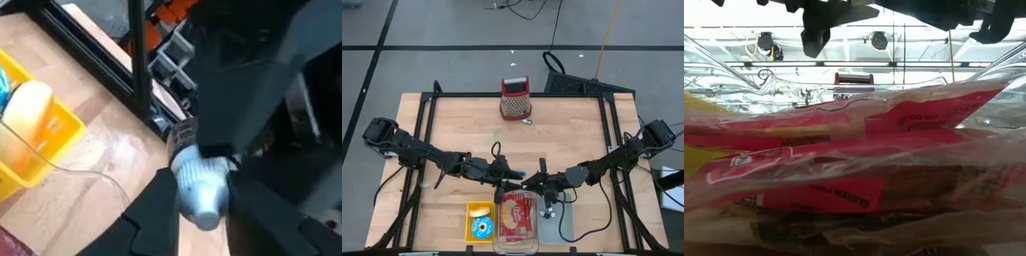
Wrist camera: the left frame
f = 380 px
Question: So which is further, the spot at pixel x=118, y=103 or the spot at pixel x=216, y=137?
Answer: The spot at pixel x=118, y=103.

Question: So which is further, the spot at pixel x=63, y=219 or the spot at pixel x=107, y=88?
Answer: The spot at pixel x=107, y=88.

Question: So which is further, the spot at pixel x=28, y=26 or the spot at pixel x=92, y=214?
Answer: The spot at pixel x=28, y=26.

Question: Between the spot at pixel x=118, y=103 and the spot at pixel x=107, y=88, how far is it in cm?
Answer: 3.0 centimetres.

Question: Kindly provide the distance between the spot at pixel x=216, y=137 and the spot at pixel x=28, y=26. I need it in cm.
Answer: 48.9 centimetres.

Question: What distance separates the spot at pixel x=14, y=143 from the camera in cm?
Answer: 26.0 centimetres.

